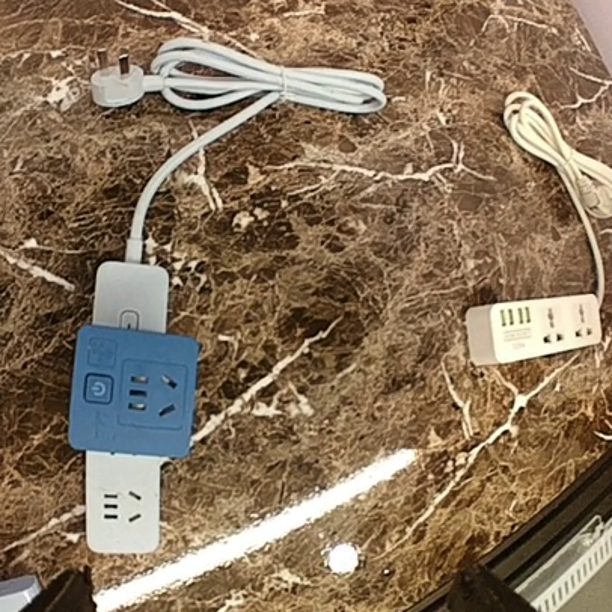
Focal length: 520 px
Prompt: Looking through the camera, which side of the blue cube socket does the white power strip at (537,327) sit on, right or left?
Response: Right.

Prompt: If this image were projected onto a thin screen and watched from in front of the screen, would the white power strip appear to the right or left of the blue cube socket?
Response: Right.

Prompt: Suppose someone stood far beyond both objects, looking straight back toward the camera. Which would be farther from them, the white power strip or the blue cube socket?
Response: The blue cube socket.

